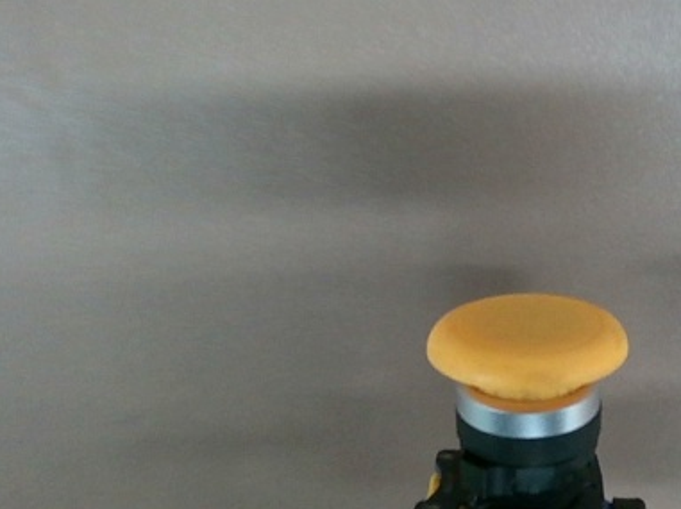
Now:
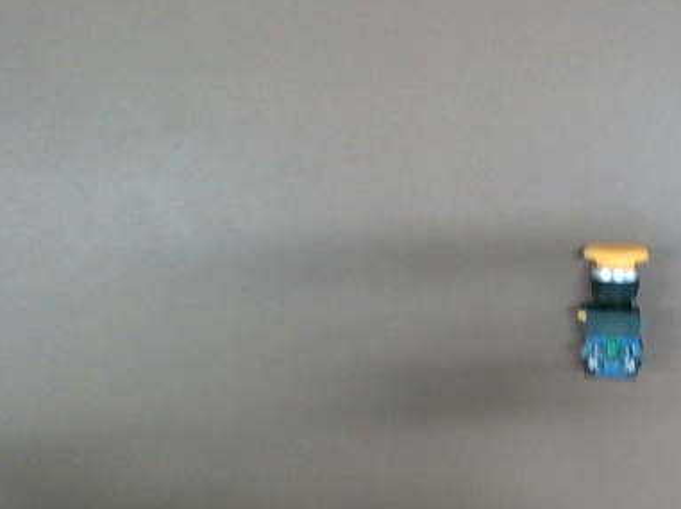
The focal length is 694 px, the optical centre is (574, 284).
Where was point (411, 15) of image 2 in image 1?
out of view
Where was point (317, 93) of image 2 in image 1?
out of view
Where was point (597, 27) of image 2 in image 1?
out of view
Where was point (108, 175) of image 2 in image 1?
out of view
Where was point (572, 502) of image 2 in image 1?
out of view
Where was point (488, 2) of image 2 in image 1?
out of view
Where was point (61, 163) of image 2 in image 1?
out of view
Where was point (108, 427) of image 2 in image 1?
out of view
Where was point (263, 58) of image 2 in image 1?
out of view
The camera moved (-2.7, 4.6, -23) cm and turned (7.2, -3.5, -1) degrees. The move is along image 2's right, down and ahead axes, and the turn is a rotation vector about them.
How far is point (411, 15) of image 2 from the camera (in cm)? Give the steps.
Match in image 1: out of view, so can't triangulate
Depth ≈ 42.3 cm
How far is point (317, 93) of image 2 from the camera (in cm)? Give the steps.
Match in image 1: out of view, so can't triangulate
Depth ≈ 43.3 cm
